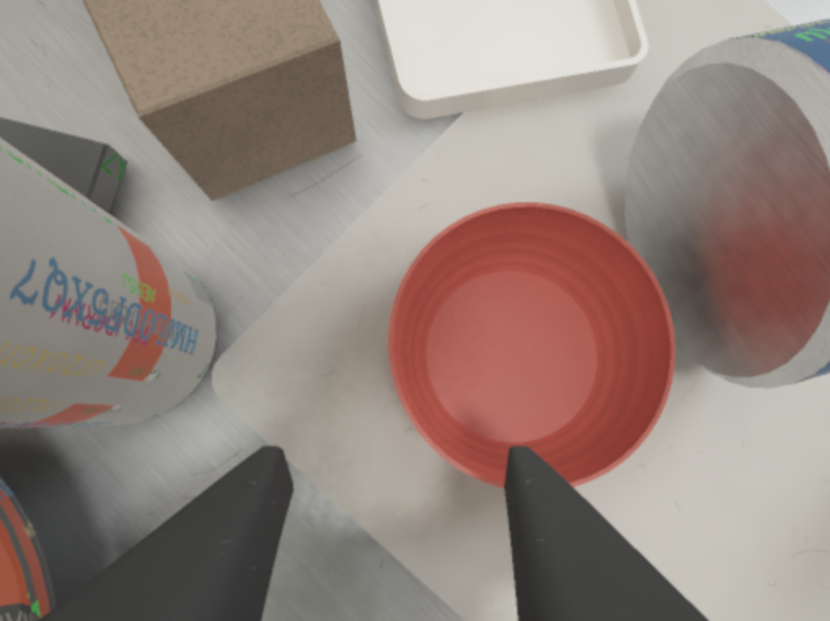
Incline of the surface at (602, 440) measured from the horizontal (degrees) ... 71 deg
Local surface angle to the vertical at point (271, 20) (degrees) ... 90 deg
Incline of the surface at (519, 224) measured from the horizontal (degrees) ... 78 deg
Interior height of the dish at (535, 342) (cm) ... 3 cm
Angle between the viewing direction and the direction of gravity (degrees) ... 12 deg
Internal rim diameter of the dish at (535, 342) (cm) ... 8 cm
